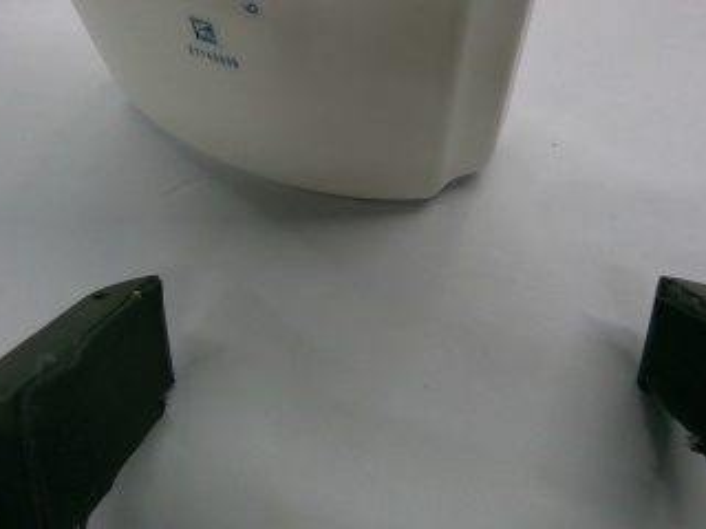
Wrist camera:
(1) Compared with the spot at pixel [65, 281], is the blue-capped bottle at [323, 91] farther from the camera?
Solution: Nope.
